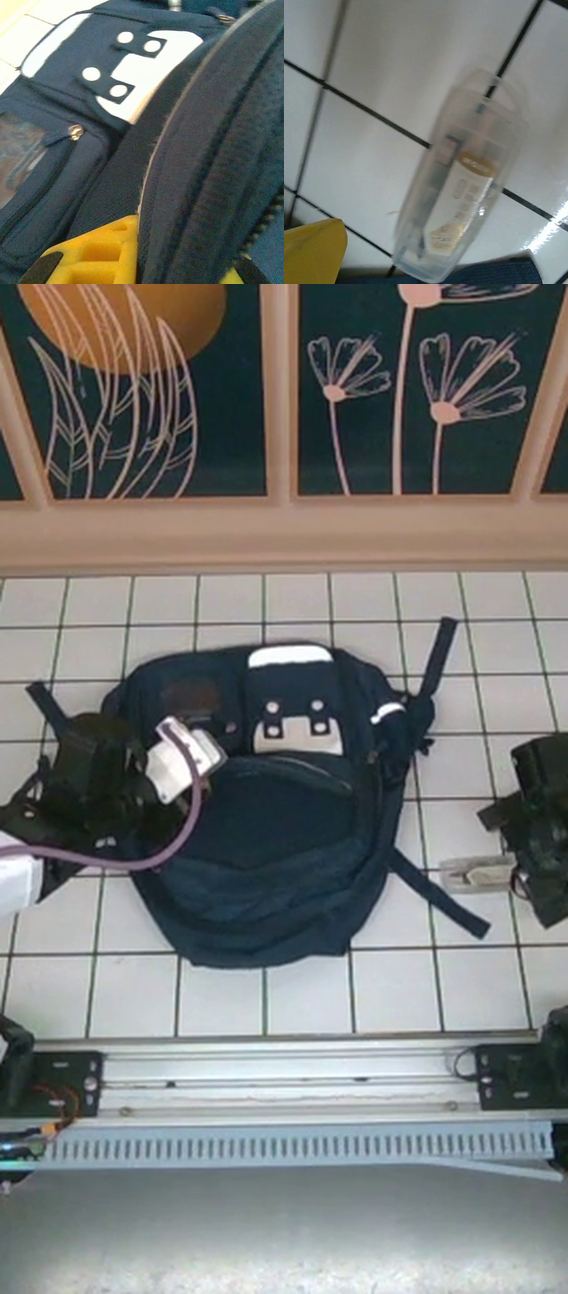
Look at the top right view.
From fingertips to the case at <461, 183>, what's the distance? 1.5 inches.
